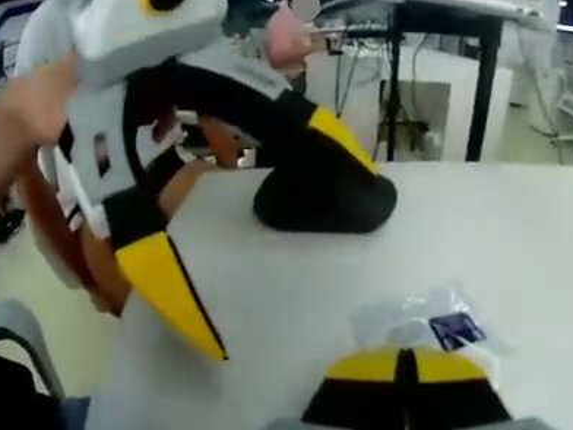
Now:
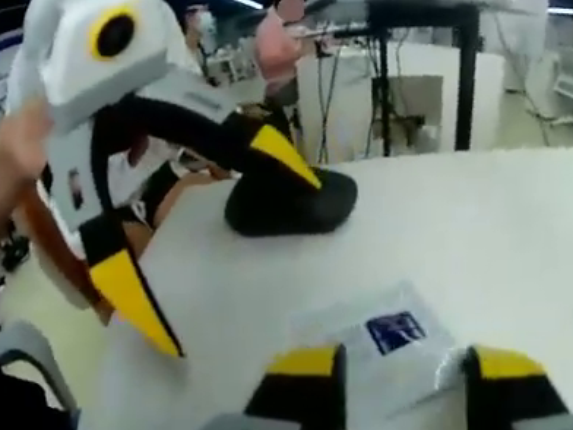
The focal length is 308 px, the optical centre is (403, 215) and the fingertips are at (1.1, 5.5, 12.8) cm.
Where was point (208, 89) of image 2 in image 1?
[259, 64]
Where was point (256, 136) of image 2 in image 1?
[312, 117]
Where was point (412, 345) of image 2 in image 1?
[470, 345]
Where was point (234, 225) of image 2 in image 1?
[263, 218]
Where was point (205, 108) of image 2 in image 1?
[257, 83]
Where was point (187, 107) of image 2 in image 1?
[238, 79]
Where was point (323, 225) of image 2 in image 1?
[366, 225]
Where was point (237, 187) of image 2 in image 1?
[269, 177]
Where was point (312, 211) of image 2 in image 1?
[357, 208]
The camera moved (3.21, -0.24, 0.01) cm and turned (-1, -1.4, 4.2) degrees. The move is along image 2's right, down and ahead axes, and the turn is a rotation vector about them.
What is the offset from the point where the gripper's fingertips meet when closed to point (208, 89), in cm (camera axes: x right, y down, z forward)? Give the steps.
In image 1: (259, 64)
Lens distortion: too large to triangulate
Estimated depth ≈ 14.7 cm
Right of the camera ≈ -11.8 cm
Down from the camera ≈ -7.6 cm
From the fingertips = (right, down, depth) - fingertips = (-11.8, -7.6, 14.7) - (1.1, 5.5, 12.8) = (-12.9, -13.1, 1.9) cm
Would the fingertips close on that exact spot? no
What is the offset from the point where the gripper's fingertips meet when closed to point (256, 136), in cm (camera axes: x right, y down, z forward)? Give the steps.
In image 1: (312, 117)
Lens distortion: too large to triangulate
Estimated depth ≈ 15.4 cm
Right of the camera ≈ -8.2 cm
Down from the camera ≈ -4.4 cm
From the fingertips = (right, down, depth) - fingertips = (-8.2, -4.4, 15.4) - (1.1, 5.5, 12.8) = (-9.3, -9.9, 2.6) cm
Would the fingertips close on that exact spot? no
